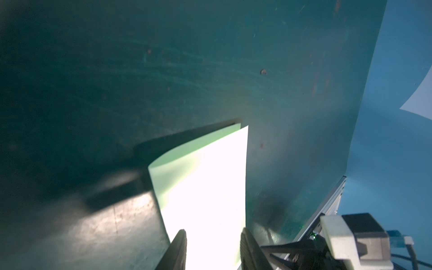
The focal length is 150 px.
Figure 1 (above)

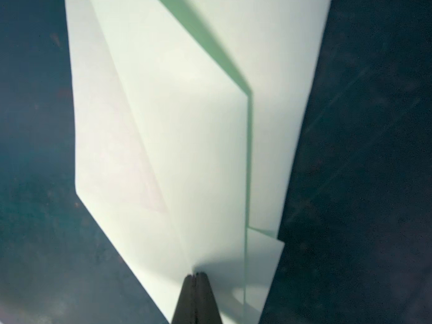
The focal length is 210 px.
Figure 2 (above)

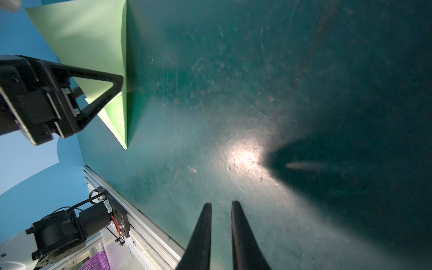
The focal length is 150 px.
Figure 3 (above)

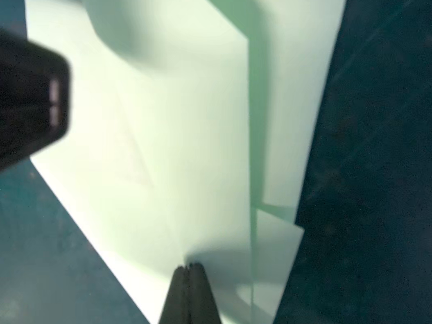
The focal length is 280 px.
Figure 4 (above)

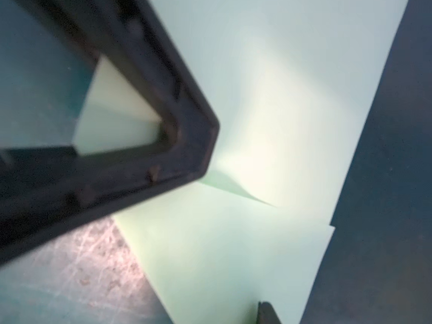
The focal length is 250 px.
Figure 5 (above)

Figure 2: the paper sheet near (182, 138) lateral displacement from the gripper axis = left 0.2 cm
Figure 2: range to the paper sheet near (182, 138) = 7.9 cm
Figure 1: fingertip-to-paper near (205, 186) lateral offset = left 0.6 cm
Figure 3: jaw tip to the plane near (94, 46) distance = 24.7 cm
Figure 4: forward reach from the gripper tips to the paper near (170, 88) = 1.5 cm
